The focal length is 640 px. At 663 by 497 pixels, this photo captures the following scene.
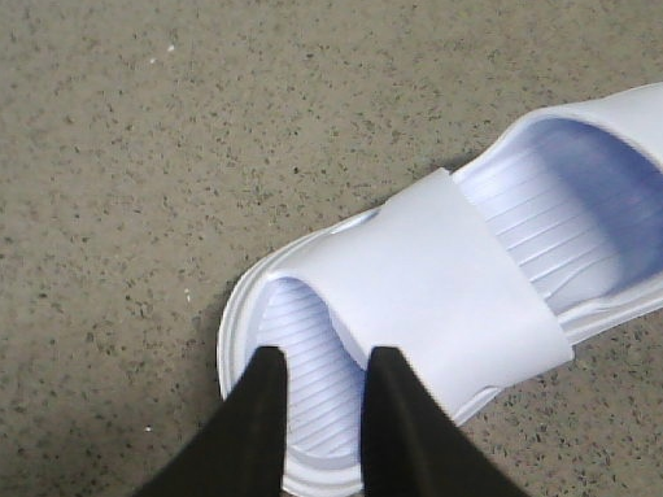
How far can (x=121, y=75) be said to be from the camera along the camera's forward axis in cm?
31.3

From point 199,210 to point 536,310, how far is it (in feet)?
0.495

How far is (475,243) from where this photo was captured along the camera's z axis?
0.822ft

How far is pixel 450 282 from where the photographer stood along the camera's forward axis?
243 mm

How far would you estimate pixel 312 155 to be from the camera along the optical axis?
0.324 metres

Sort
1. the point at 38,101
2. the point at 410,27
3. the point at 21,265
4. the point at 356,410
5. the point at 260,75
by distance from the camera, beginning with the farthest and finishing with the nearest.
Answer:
the point at 410,27
the point at 260,75
the point at 38,101
the point at 21,265
the point at 356,410

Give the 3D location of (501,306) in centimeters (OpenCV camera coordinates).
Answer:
(6.3, 2.2, 24.1)

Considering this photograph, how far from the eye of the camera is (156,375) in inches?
9.95

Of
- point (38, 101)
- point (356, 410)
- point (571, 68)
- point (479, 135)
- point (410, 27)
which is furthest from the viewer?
point (571, 68)

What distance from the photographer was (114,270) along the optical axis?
0.267 meters

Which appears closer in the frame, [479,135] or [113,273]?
[113,273]

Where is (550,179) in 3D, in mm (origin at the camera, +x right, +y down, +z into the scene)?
(104, -33, 303)

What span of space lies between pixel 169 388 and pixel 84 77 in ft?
0.517

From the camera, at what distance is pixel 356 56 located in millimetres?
366

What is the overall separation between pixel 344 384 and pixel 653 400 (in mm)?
172

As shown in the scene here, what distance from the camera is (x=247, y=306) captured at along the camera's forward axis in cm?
23.8

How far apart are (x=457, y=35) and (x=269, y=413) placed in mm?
359

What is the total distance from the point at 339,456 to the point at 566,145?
7.09 inches

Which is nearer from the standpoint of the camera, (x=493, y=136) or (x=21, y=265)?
(x=21, y=265)

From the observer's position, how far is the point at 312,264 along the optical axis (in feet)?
0.805

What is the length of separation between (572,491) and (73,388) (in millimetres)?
208

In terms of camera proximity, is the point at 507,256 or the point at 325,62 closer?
the point at 507,256

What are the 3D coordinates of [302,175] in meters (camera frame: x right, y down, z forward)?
(-0.014, -0.036, 0.316)
